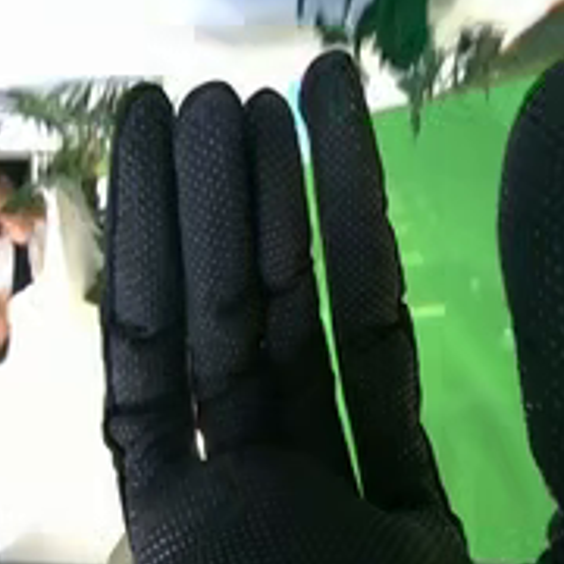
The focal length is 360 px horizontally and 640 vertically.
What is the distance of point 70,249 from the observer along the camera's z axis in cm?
294.2

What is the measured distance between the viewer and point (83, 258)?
2947 millimetres

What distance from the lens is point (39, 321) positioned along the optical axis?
3.045 metres

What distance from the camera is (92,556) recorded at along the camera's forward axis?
3220 mm

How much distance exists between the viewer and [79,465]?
314.8 centimetres

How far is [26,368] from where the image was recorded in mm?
3138

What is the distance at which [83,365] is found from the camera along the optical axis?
3.041 m

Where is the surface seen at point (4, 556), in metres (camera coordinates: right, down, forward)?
(-2.612, 1.456, 3.457)

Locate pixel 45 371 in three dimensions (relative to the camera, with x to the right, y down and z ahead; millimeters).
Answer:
(-2016, 429, 3098)

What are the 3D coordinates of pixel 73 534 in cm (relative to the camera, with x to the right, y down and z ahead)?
(-185.2, 126.4, 323.0)

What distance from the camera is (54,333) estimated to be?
303.6cm

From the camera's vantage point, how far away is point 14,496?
10.989ft
